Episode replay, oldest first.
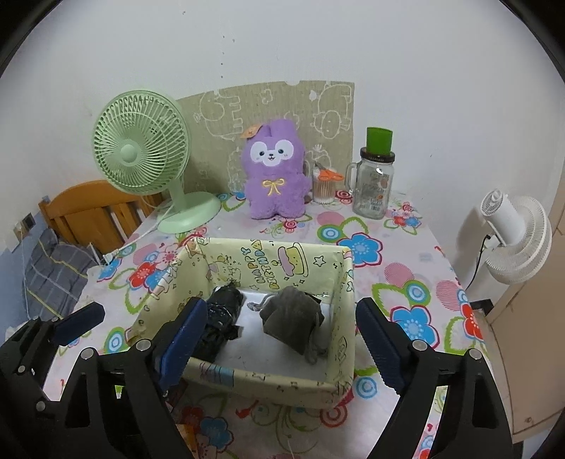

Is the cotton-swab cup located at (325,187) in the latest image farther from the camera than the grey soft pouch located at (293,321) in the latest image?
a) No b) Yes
b

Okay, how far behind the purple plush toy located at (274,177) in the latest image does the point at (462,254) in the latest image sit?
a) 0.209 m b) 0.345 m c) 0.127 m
a

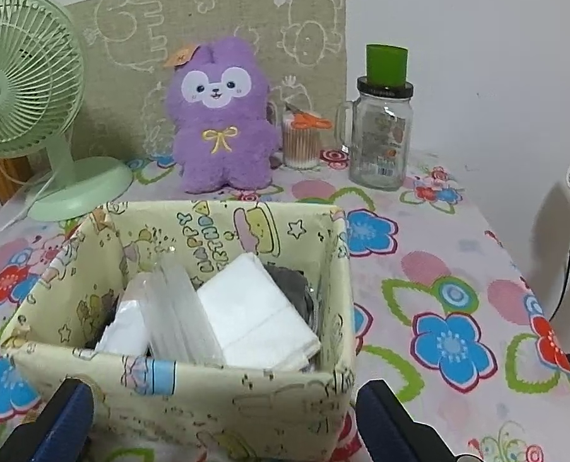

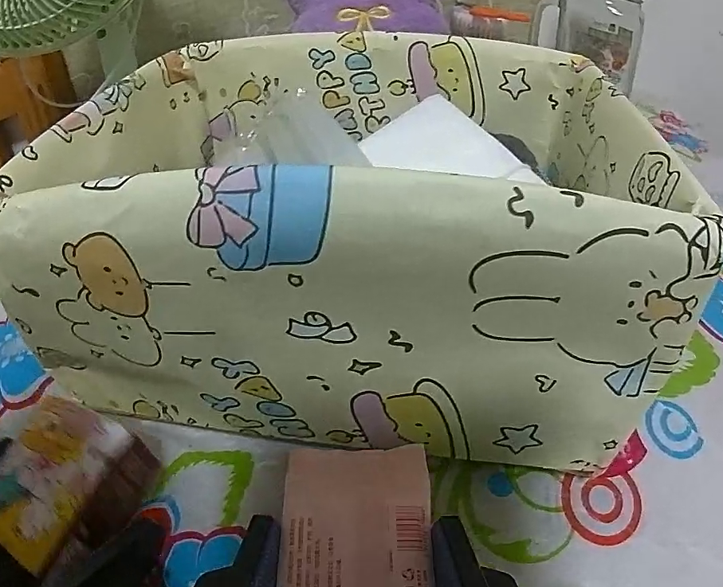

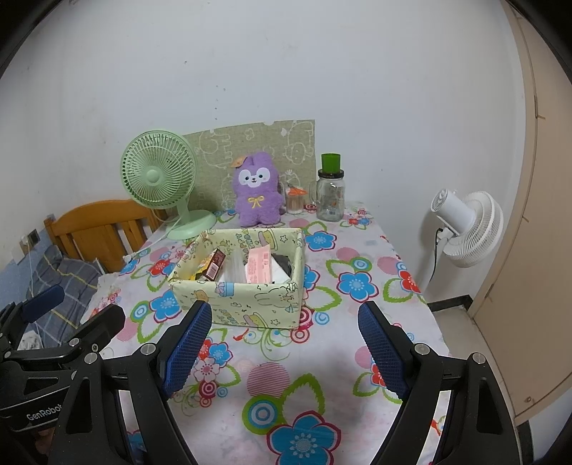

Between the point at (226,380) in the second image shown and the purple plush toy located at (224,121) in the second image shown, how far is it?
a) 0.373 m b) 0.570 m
a

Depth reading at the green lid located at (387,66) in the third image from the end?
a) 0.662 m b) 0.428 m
b

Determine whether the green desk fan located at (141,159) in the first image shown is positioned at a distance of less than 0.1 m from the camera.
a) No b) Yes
a

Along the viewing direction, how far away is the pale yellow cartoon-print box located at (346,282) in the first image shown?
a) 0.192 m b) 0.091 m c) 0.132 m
a

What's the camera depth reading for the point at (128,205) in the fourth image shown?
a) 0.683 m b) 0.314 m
a

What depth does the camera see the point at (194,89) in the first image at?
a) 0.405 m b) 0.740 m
a

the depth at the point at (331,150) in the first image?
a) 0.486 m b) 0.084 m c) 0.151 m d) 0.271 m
a

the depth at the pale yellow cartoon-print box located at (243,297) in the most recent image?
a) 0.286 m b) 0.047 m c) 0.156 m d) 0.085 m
a

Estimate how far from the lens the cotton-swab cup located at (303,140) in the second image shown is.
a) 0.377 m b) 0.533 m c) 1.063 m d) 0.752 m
b

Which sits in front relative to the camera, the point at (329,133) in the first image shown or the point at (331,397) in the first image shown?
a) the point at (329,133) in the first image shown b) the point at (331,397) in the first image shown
b

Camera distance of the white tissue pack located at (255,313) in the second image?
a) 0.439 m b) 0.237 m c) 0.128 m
b

